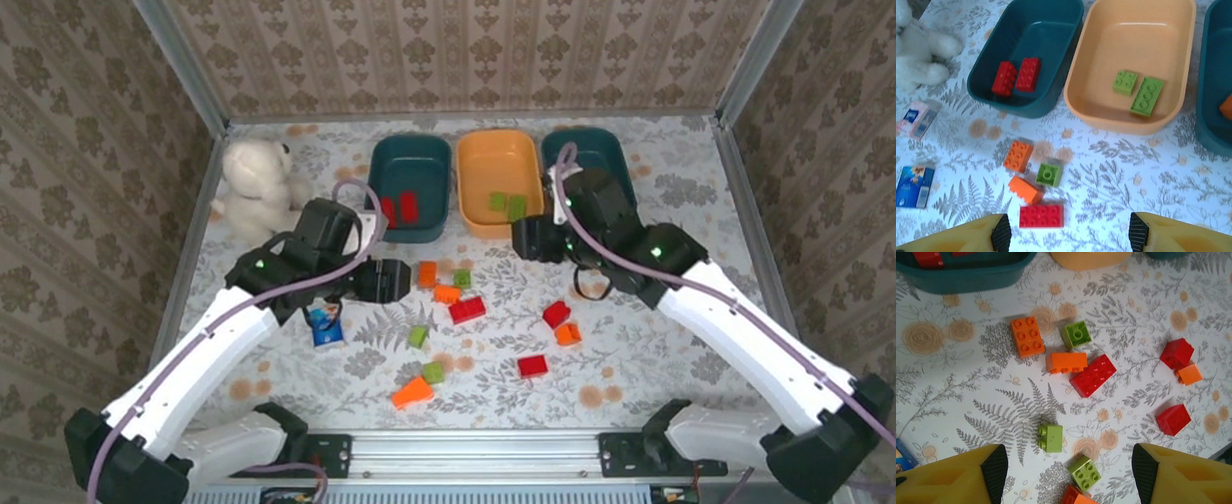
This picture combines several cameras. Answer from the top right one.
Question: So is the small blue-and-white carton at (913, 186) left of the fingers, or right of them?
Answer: Left

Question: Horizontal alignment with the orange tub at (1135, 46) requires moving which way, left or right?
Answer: Right

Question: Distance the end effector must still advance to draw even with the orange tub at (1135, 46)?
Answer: 36.3 centimeters

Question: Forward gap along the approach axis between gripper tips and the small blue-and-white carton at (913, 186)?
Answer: 25.3 centimeters

